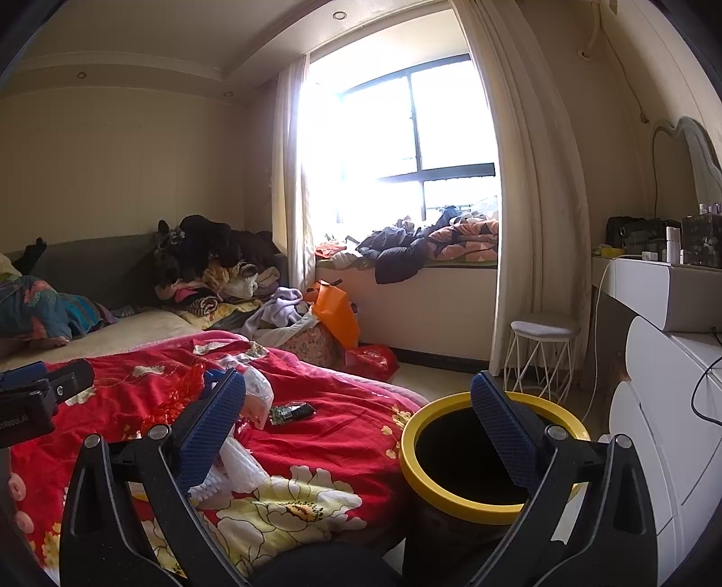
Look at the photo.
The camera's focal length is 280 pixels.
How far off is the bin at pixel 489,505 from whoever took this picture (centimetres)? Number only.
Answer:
19
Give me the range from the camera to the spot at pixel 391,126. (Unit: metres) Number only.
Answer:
2.34
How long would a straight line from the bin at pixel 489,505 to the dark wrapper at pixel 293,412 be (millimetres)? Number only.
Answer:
310
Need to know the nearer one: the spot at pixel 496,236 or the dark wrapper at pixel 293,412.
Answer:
dark wrapper at pixel 293,412
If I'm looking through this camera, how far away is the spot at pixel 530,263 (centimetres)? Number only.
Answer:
119
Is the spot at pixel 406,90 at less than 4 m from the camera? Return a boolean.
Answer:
true
